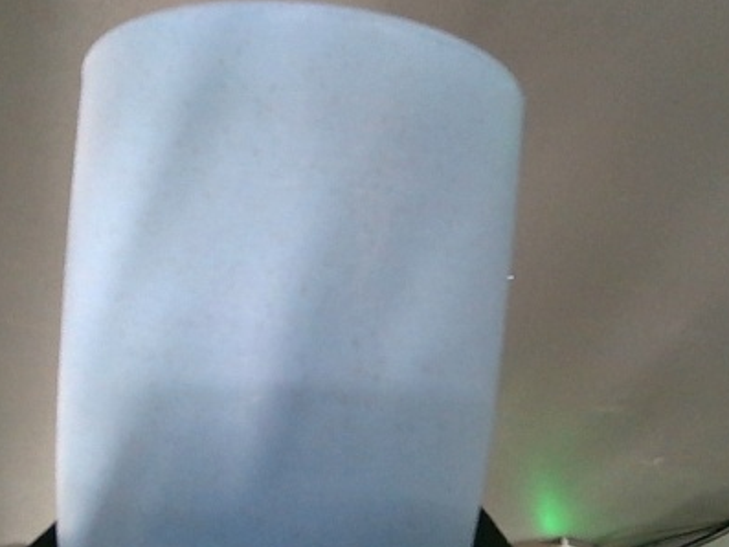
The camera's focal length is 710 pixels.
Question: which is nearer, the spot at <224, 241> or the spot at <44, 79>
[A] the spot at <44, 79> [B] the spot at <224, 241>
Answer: B

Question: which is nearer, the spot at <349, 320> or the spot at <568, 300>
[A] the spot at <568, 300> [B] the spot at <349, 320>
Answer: B

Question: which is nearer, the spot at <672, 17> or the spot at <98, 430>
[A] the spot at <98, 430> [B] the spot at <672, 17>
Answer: A

